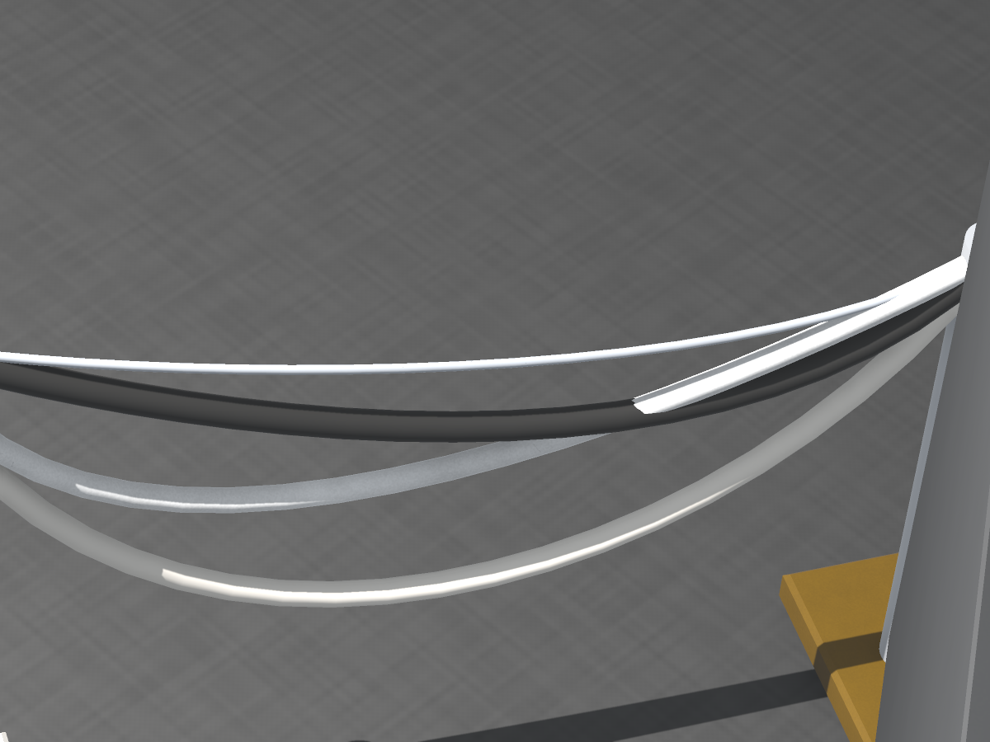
Estimate the camera's range to the spot at x=7, y=522. (Unit: meters) Digits only.
1.49
Estimate the camera's range to the spot at x=377, y=75. (Unit: meters) Digits only.
1.69
Estimate the camera's range to the spot at x=839, y=637. (Unit: meters) Digits only.
1.46
